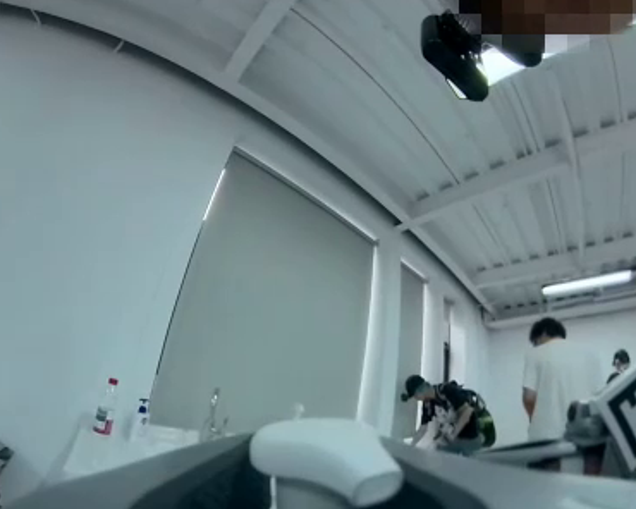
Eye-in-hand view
Input: Say the depth of pixel <74, 434>. Use meters. Round it. Answer in JSON.
Output: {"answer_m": 0.6}
Input: Measure the straight-line distance from pixel <74, 434> to pixel <303, 293>. Use meters. Round it. Answer in JSON.
Output: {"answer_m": 1.5}
Input: Work out how far pixel <423, 88> is from the camera's viewpoint. Use meters. Round it. Answer in JSON.
Output: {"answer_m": 1.6}
Input: Guess how far pixel <303, 293> is from the lens. Use meters. Round it. Answer in JSON.
Output: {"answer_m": 1.7}
Input: Range to pixel <305, 334>? Use meters. Round it. Answer in JSON.
Output: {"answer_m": 1.7}
Input: How far are pixel <464, 208> and pixel <332, 349> from each other? Use meters. Round it. Answer in JSON.
Output: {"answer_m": 1.9}
Input: Please tell me the depth of pixel <332, 349> as seen from the camera. Use meters. Round it. Answer in JSON.
Output: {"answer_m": 1.8}
Input: Please estimate how far pixel <146, 331> lies from pixel <305, 334>. Use meters. Round it. Answer in JSON.
Output: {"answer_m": 1.0}
